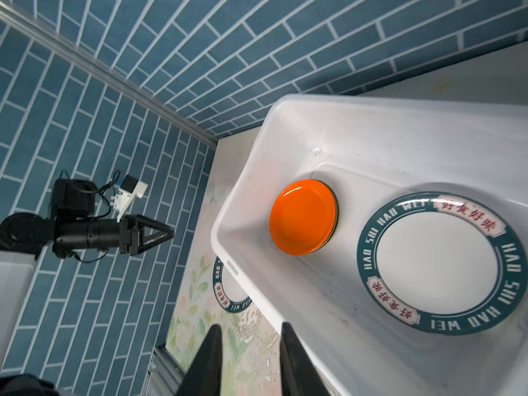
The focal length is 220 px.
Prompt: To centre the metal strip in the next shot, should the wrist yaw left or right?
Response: left

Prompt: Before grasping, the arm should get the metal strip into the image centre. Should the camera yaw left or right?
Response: left

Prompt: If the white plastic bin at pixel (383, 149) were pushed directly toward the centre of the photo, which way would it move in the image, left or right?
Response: left

